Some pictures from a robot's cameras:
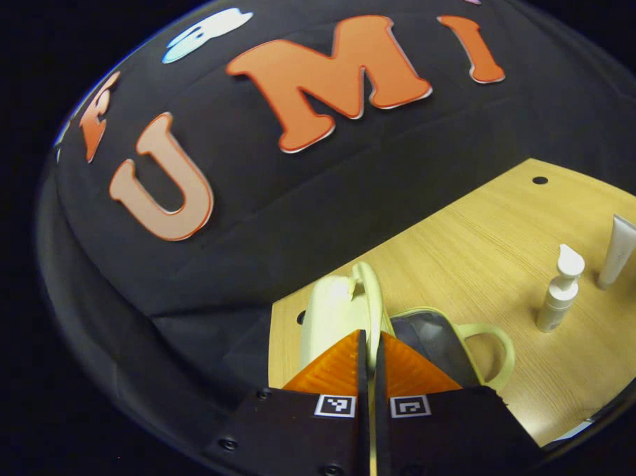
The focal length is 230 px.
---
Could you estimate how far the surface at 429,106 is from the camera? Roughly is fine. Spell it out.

Thirty-eight centimetres.

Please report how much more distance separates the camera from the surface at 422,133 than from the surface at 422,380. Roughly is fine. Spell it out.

Thirty-five centimetres.

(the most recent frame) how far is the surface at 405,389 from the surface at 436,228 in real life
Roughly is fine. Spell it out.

Forty-nine centimetres.

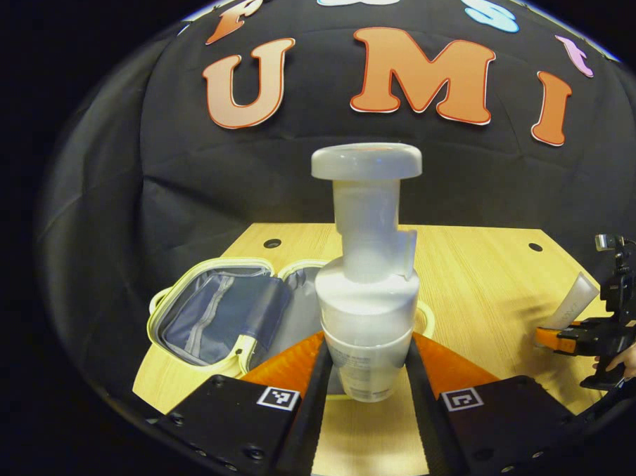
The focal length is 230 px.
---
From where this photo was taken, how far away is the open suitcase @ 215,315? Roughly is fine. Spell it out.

Forty-one centimetres.

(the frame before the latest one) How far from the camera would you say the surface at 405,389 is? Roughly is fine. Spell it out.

Six centimetres.

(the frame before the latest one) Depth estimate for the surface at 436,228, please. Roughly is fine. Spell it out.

Forty-seven centimetres.

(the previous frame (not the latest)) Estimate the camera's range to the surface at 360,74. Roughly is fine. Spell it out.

Thirty-four centimetres.

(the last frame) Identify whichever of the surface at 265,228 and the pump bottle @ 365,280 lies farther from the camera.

The surface at 265,228.

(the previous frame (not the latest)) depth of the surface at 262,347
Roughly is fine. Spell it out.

Fifty-seven centimetres.

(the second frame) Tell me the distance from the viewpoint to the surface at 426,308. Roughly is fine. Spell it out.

Thirty-one centimetres.

